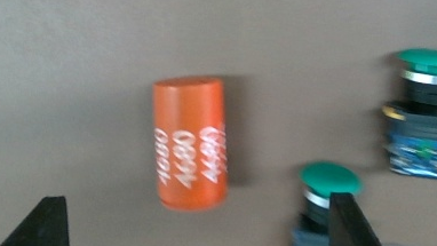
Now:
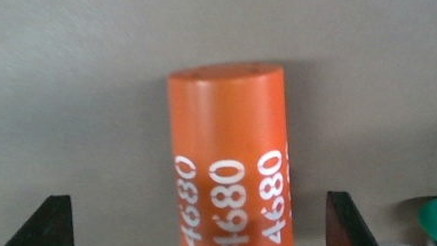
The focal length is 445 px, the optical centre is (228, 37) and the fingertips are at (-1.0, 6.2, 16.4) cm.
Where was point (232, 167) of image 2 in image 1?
[188, 136]
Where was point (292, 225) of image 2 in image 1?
[226, 175]
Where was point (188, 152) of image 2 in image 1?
[163, 127]
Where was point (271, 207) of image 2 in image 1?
[210, 160]
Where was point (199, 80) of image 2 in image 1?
[171, 86]
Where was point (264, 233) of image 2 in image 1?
[205, 175]
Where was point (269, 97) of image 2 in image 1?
[212, 97]
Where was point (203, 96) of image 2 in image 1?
[173, 96]
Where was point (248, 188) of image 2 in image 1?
[197, 148]
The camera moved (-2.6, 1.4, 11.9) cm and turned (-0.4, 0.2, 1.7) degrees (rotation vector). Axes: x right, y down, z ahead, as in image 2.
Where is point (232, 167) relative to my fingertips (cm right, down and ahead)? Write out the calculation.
Match in image 1: (188, 136)
Lens distortion: small
Corrected for the turn = (188, 136) rotated by (0.4, -0.2, -1.7) degrees = (189, 134)
Parallax in x = 189 - 232 = -43 px
Pixels from centre = 189 - 228 = -39 px
Depth = (focal length * move right - pixels from centre * move ahead) / parallax = (445 * (-2.6) - (-39) * 11.9) / (-43) = (-1157 - (-464.1)) / (-43) = -692.9 / (-43) = 16.1 cm
Right of the camera = (x - centre x) * depth / focal length = (232 - 228) * 16.1 / 445 = 0.1 cm
Down from the camera = (y - centre y) * depth / focal length = (167 - 37) * 16.1 / 445 = 4.7 cm
From the fingertips = (right, down, depth) - fingertips = (0.1, 4.7, 16.1) - (-1.0, 6.2, 16.4) = (1.1, -1.5, -0.3) cm
Would closing now pinch that exact spot? maybe
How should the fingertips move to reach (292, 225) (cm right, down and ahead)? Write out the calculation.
Match in image 1: (226, 175)
Lens distortion: small
Corrected for the turn = (226, 175) rotated by (0.4, -0.2, -1.7) degrees = (228, 172)
Parallax in x = 228 - 292 = -64 px
Pixels from centre = 228 - 228 = 0 px
Depth = (focal length * move right - pixels from centre * move ahead) / parallax = (445 * (-2.6) - 0 * 11.9) / (-64) = (-1157 - 0) / (-64) = -1157 / (-64) = 18.1 cm
Right of the camera = (x - centre x) * depth / focal length = (292 - 228) * 18.1 / 445 = 2.6 cm
Down from the camera = (y - centre y) * depth / focal length = (225 - 37) * 18.1 / 445 = 7.6 cm
From the fingertips = (right, down, depth) - fingertips = (2.6, 7.6, 18.1) - (-1.0, 6.2, 16.4) = (3.6, 1.4, 1.7) cm
Would closing now pinch that exact spot? no
